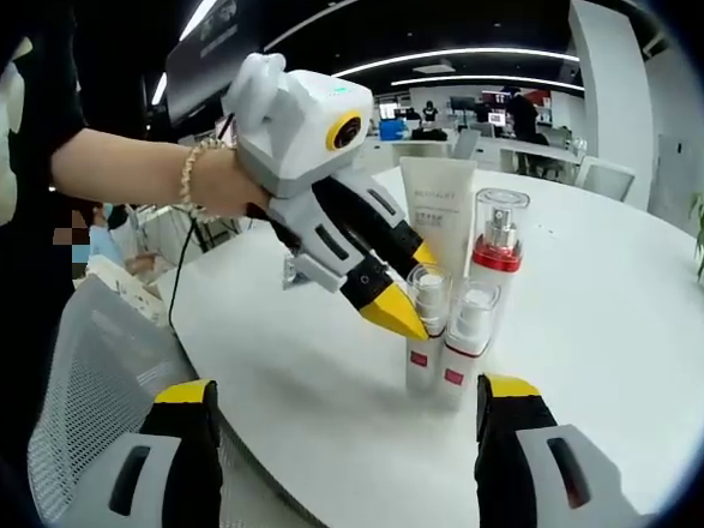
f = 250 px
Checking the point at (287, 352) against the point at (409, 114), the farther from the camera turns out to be the point at (409, 114).
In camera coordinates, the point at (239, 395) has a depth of 22.8 cm.
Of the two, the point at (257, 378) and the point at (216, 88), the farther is the point at (216, 88).
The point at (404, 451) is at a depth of 16.1 cm.
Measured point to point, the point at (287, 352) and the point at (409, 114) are 589.3 cm apart.
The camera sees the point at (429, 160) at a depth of 17.0 cm.
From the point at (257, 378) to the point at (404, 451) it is 17.4 cm.
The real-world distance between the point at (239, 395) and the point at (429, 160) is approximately 28.8 cm.
